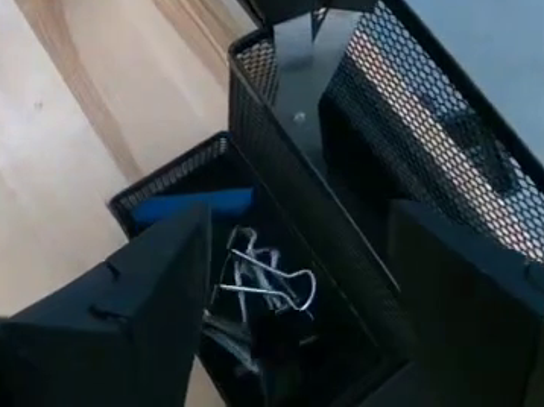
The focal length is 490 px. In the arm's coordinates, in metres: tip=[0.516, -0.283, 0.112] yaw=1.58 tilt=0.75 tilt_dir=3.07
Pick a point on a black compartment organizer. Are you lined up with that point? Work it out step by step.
Black compartment organizer: pixel (347, 368)
Going straight down, the gripper lands at: (267, 272)
Offset right in the picture ~ 0.033 m
Offset up in the picture ~ -0.037 m
Picture right, in the arm's axes = (cos(yaw), sin(yaw)) = (cos(1.58), sin(1.58)) = (-0.009, 1.000)
Picture up, in the arm's axes = (-sin(yaw), cos(yaw)) = (-1.000, -0.009)
Move = offset right * picture right + offset up * picture up = 0.033 * (-0.009, 1.000) + (-0.037) * (-1.000, -0.009) = (0.037, 0.033) m
Target = tip + move = (0.516, -0.283) + (0.037, 0.033) = (0.553, -0.250) m
Distance to move = sqrt(0.037**2 + 0.033**2) = 0.050 m
Lined up (within 0.02 m)? 0.050 >= 0.02, so no
